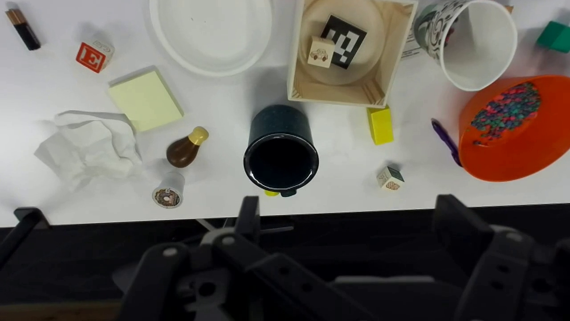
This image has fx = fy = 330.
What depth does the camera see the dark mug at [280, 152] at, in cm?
50.1 cm
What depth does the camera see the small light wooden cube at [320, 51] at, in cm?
41.6 cm
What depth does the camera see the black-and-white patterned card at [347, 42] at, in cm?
43.5 cm
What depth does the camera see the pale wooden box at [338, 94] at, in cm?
45.2 cm
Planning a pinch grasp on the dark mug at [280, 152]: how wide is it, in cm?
9.8 cm
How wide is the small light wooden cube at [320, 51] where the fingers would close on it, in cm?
3.0 cm
